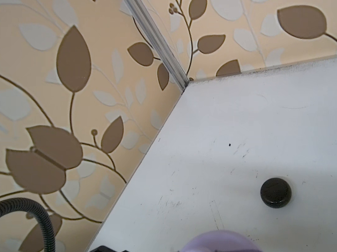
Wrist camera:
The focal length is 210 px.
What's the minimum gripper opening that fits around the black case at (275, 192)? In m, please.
0.049
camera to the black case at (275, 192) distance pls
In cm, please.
34.5
